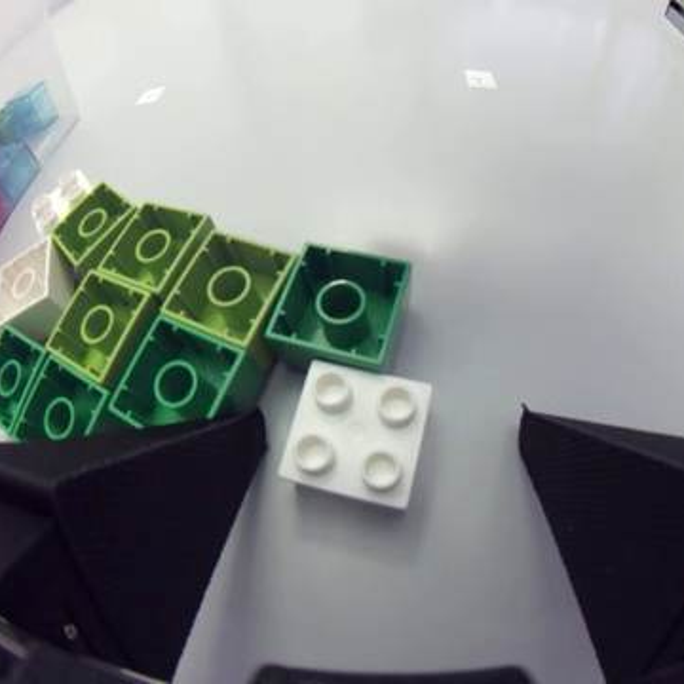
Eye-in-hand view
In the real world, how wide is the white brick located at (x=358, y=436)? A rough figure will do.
3 centimeters
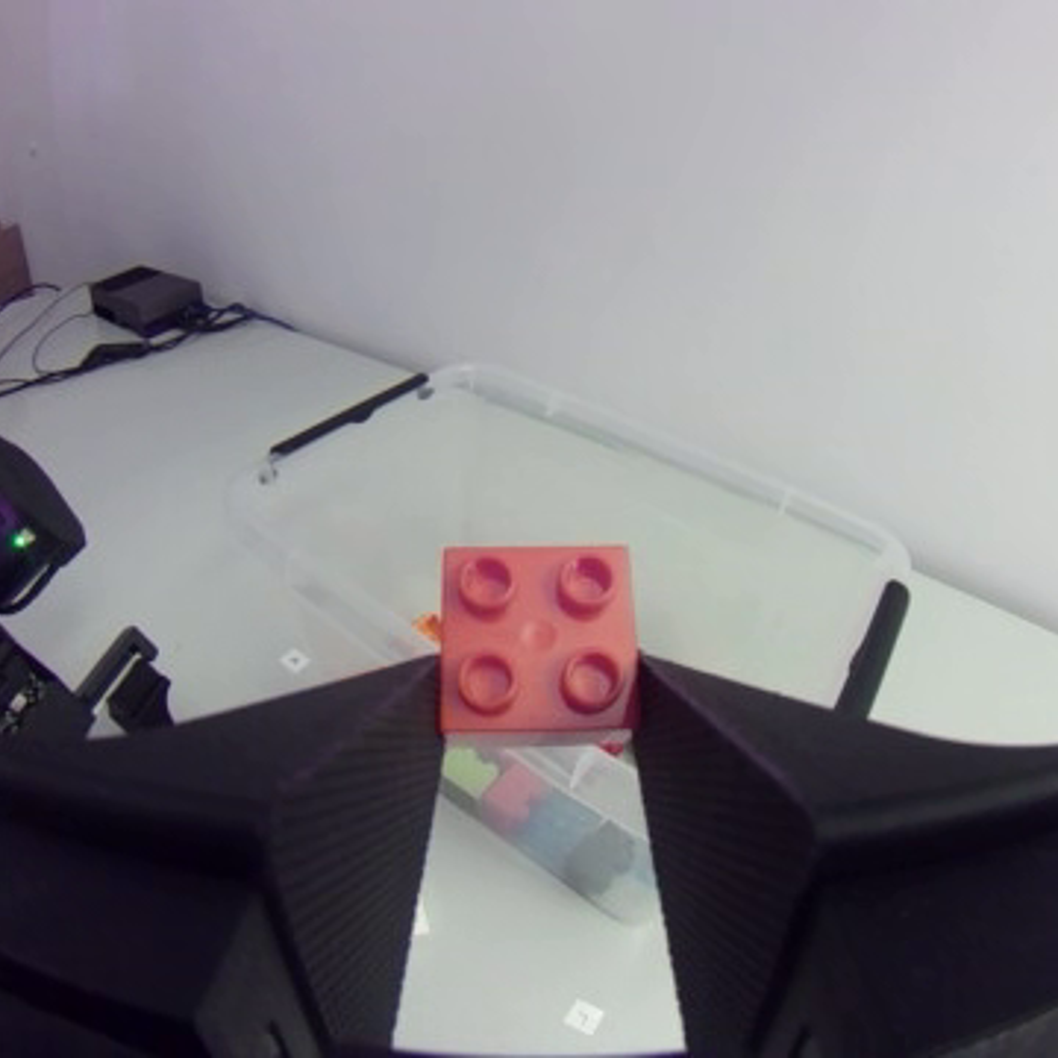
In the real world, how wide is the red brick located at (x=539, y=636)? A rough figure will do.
3 centimeters
